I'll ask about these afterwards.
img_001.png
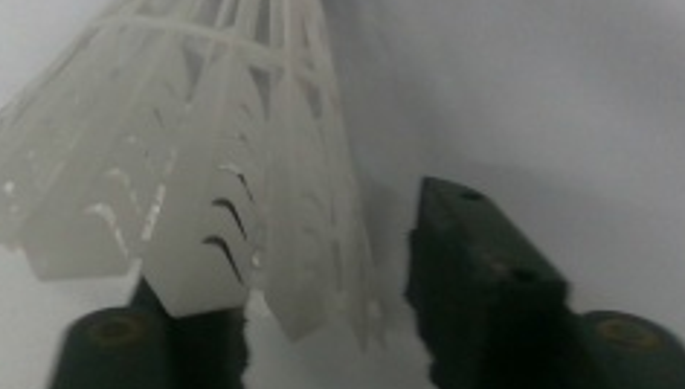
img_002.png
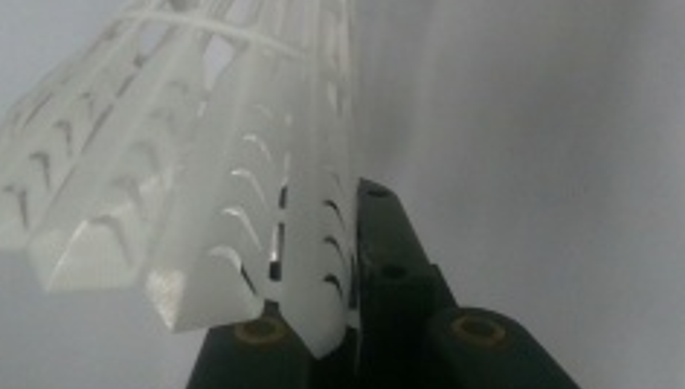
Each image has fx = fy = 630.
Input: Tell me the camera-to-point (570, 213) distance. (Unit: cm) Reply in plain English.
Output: About 19.3 centimeters.
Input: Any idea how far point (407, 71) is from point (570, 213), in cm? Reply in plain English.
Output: The distance is about 6.3 centimeters.
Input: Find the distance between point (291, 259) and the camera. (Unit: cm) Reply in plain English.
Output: Looks like 7.5 centimeters.
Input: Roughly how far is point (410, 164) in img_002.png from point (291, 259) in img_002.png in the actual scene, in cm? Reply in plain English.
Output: Looks like 11.5 centimeters.
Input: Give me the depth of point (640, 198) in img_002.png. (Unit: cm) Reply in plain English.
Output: The camera is 19.5 centimeters from point (640, 198) in img_002.png.
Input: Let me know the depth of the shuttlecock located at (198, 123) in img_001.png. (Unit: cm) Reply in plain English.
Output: It's about 6.5 centimeters away.
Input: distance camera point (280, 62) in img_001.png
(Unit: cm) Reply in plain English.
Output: I'd estimate 6.8 centimeters.
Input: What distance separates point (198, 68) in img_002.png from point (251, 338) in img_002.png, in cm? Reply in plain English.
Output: I get 3.1 centimeters.
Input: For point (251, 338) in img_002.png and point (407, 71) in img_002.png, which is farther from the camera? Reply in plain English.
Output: Looks like point (407, 71) in img_002.png.
